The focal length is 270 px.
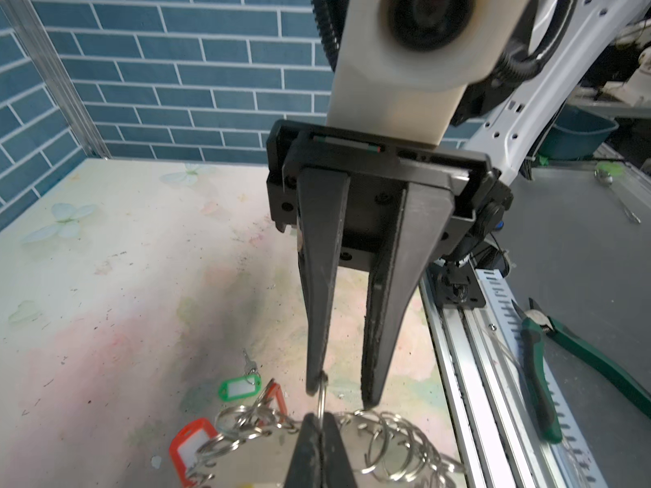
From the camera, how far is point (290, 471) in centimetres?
6.5

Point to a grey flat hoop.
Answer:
(249, 460)

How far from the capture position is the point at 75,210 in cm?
50.7

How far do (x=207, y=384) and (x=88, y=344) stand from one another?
0.170 meters

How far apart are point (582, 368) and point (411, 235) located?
0.403 m

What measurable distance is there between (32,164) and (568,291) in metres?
0.992

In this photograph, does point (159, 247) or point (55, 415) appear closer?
point (55, 415)

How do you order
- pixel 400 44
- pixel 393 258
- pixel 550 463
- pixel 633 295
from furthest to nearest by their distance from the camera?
pixel 633 295, pixel 550 463, pixel 393 258, pixel 400 44

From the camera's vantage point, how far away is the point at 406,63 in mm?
77

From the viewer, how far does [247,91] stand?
0.598m

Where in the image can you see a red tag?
(190, 444)

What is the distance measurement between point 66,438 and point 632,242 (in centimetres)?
88.6

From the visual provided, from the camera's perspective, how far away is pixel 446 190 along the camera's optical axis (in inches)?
4.46

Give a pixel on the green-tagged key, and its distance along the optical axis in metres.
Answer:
(239, 389), 0.303 metres

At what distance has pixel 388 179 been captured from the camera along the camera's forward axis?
116 mm

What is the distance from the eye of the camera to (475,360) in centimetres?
35.2

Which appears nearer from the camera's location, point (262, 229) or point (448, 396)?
point (448, 396)

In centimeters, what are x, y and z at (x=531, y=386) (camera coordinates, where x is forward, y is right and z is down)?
(31.0, 23.6, 15.3)

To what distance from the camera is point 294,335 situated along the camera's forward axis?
354 mm

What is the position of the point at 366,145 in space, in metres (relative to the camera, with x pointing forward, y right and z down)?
(0.126, 0.018, -0.040)
